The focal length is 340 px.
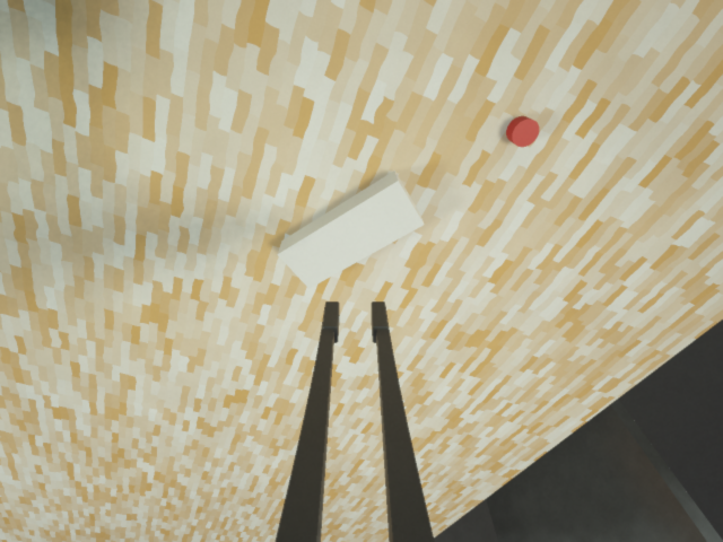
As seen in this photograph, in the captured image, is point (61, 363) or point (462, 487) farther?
point (462, 487)

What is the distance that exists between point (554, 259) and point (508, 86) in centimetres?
15.8

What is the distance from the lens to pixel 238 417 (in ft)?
1.428

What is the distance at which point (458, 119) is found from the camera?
0.243 meters

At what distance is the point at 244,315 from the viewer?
0.340 metres

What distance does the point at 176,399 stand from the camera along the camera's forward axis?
0.411 m

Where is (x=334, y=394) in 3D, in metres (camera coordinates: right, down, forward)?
(-0.032, 0.149, 0.415)

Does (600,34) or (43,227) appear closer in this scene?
(600,34)

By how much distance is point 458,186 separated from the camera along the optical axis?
271 millimetres

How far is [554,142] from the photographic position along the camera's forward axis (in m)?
0.254

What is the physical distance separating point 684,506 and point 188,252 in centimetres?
138.3

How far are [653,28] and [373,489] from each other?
24.86 inches

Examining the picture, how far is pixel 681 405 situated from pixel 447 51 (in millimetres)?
2434

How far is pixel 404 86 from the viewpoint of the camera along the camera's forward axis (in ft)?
0.755

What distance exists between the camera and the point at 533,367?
0.396m

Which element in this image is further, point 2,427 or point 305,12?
point 2,427

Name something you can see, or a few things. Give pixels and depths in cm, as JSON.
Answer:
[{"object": "cap", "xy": [522, 131], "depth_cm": 23.7}, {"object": "block", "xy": [351, 230], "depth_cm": 26.5}]

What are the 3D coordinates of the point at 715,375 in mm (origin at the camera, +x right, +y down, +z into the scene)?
(1725, 509, 1674)
